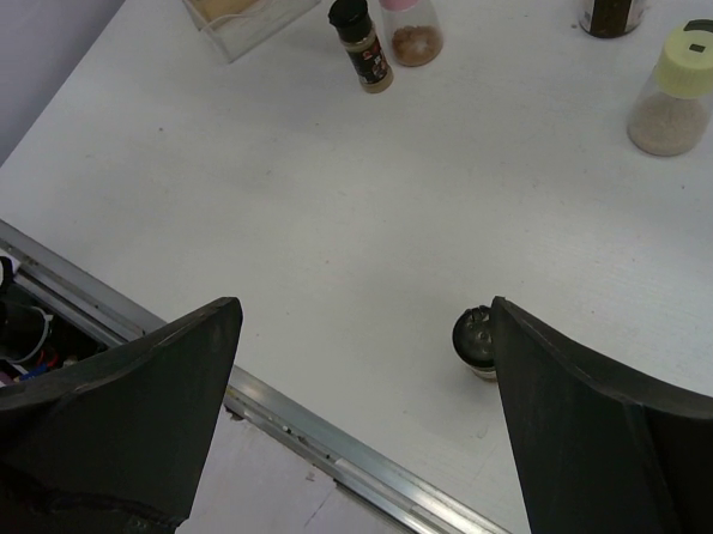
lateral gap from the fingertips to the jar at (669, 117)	Right by 9.5 inches
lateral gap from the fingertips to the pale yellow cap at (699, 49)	Right by 9.2 inches
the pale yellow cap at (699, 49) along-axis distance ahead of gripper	9.8 inches
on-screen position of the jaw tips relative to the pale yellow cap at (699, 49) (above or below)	Below
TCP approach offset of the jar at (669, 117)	9.9 inches
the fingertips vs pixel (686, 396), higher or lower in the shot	Higher
